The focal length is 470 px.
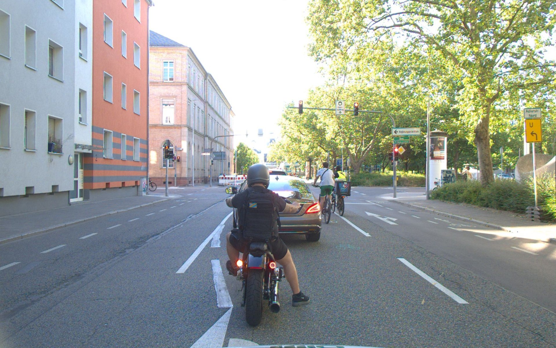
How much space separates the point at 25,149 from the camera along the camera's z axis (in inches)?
631

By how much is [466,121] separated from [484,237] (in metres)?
11.6

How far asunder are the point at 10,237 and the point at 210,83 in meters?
54.3

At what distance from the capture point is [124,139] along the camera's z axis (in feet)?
87.7

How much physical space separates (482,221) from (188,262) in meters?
11.2

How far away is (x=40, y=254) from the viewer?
912cm

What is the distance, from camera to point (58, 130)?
61.3 feet

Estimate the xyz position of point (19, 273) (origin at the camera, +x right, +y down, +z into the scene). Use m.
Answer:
(-4.17, 1.54, 7.40)

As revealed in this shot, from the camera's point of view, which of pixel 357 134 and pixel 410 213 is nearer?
pixel 410 213

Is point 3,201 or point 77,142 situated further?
point 77,142

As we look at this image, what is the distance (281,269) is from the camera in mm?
4632

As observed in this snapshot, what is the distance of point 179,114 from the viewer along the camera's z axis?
4818 centimetres

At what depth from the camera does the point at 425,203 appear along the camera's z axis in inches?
925

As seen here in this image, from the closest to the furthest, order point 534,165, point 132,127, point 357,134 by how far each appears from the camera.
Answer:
point 534,165 → point 132,127 → point 357,134

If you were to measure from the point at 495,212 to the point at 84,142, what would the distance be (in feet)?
57.4

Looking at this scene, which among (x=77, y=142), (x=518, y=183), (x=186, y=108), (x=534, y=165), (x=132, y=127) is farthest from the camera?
(x=186, y=108)

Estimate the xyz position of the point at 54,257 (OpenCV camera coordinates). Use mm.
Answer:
(-4362, 1559, 8918)

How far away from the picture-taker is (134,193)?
1135 inches

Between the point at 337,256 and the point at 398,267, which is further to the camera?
the point at 337,256

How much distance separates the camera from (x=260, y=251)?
4.69m

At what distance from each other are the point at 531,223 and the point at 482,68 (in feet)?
20.3

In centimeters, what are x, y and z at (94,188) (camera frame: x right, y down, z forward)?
(-882, 77, 2196)

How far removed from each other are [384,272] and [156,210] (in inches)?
544
